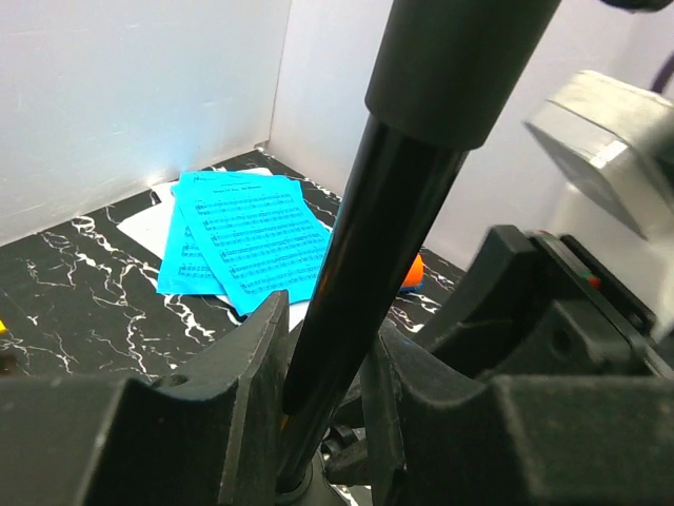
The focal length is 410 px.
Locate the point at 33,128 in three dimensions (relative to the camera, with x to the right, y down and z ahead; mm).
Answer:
(-351, -152, 483)

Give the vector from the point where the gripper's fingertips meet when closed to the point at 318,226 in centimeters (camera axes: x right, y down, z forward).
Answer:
(-1.6, -6.9, 54.3)

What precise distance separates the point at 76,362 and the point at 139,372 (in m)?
0.07

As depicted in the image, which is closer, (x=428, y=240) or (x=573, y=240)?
(x=573, y=240)

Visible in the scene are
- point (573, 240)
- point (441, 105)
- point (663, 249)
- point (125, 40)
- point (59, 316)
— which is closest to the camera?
point (441, 105)

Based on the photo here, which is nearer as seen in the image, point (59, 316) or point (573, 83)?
point (573, 83)

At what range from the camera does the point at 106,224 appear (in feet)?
1.92

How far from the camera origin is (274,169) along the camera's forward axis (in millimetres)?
803

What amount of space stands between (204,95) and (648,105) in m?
0.67

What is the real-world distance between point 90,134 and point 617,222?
0.60 meters

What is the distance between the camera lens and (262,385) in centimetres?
7.7

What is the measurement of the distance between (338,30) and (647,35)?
42.6cm

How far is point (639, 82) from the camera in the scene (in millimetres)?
490

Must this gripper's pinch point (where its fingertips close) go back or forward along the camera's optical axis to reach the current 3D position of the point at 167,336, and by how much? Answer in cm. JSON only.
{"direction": "forward", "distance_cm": 32.4}

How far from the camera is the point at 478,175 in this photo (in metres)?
0.65

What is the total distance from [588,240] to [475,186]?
21.06 inches

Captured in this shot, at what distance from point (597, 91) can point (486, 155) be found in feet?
1.79

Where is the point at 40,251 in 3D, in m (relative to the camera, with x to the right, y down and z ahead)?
(-0.369, -0.006, 0.522)

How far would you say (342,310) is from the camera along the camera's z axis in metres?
0.10

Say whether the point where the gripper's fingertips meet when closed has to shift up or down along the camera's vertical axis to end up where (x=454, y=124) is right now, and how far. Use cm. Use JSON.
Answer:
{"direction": "up", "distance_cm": 3.9}

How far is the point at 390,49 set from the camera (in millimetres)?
65

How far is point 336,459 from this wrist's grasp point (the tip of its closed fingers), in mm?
73

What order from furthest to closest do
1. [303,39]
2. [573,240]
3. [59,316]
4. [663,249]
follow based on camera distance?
[303,39] → [59,316] → [573,240] → [663,249]

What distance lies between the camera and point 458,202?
683 millimetres

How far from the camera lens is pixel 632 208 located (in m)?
0.11

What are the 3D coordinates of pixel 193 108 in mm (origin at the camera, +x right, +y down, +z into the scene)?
(-220, -240, 665)

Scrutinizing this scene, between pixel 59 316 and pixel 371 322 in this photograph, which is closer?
pixel 371 322
